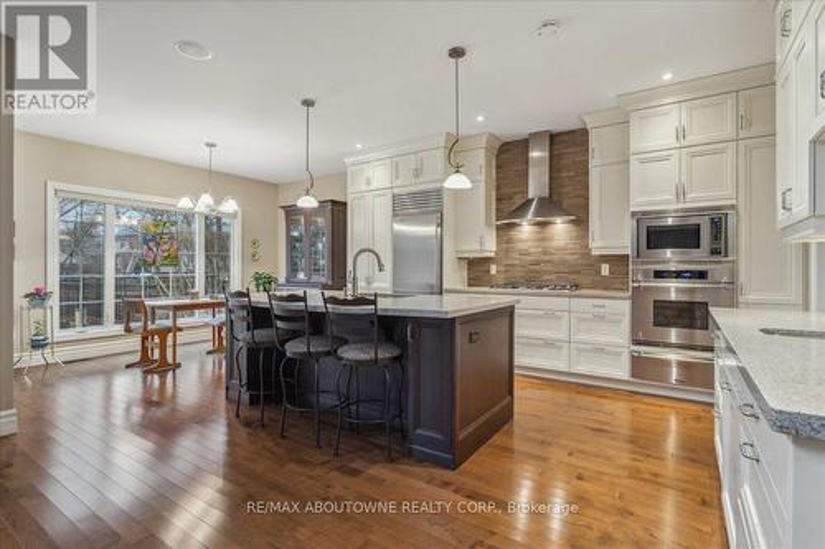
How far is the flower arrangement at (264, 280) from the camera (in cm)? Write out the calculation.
Opposite edges: (250, 281), (278, 281)
True size ≈ 33.3 cm
Size in pixels = 278 - 250 = 28 px
Focal length ≈ 420 px
Distance from the camera = focal length * true size / size in pixels = 420 * 33.3 / 28 = 499.5 cm
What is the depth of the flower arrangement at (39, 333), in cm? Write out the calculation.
Opposite edges: (37, 320), (37, 350)
True size ≈ 33.5 cm
Size in pixels = 350 - 320 = 30 px
Distance from the camera = focal length * true size / size in pixels = 420 * 33.5 / 30 = 469.0 cm
